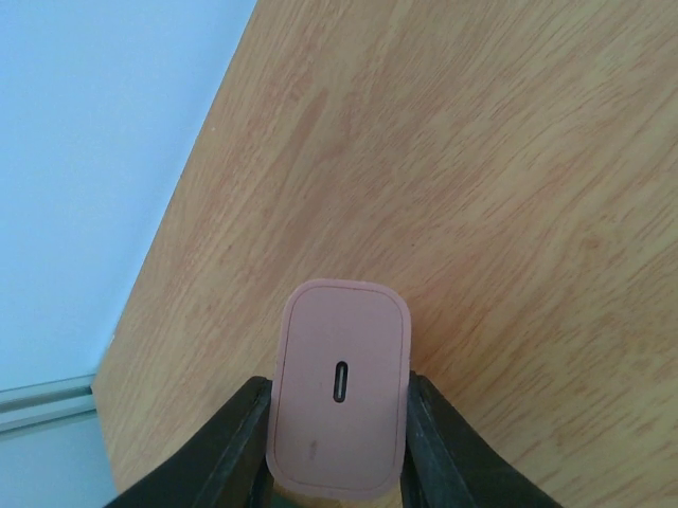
**Question:** whats the distance to the pink plug at [341, 382] from the gripper fingers
**Answer:** Around 1.3 centimeters.

